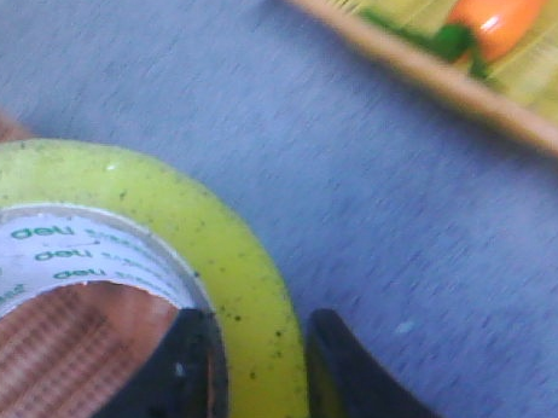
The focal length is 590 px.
Operator: Report the depth value at the spot at x=1, y=375. [centimetres] No need to be exact. Spell it out.
Robot: twenty-eight centimetres
Operator: Report the depth value at the spot at x=189, y=360. [centimetres] No need to be exact. Spell it out.
Robot: nine centimetres
Operator: Report the depth value at the spot at x=371, y=118. [centimetres] No need to be exact. Spell it out.
Robot: thirty-five centimetres
Operator: Report the depth value at the spot at x=3, y=56. [centimetres] No need to be exact. Spell it out.
Robot: thirty-nine centimetres
Operator: Report the depth value at the spot at x=524, y=416. [centimetres] No need to be exact. Spell it out.
Robot: twenty-seven centimetres
Operator: Report the depth value at the spot at x=12, y=168. [centimetres] No need to be exact. Spell it out.
Robot: twelve centimetres
Operator: The spot at x=279, y=23: less than 18 centimetres from camera?
Robot: no
